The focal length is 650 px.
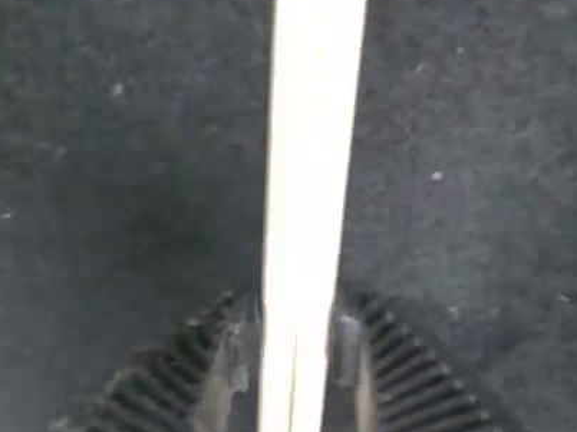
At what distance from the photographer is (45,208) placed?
11.0 cm

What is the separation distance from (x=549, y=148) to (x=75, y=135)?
73 millimetres

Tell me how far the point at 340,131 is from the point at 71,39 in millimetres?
42

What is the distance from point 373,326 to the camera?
4.34 inches

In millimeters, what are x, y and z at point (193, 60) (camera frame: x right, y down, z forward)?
(-14, -23, 97)

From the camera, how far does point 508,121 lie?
0.10 m

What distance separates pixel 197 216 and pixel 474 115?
4.7cm

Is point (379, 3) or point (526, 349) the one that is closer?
point (379, 3)

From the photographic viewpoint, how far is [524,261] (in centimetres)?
10.8

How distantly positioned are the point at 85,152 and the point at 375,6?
0.164ft

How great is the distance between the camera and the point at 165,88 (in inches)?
3.88

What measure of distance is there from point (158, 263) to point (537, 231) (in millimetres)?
64

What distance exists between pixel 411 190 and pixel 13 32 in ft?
0.21

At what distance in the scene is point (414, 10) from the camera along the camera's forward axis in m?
0.09

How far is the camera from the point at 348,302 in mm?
113

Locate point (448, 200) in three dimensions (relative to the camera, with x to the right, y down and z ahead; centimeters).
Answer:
(2.6, -0.3, 10.4)

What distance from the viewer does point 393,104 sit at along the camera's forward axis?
0.322 feet

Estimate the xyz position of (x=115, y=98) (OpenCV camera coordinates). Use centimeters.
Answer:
(-2.6, -1.8, 10.0)

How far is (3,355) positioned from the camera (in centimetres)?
12.6
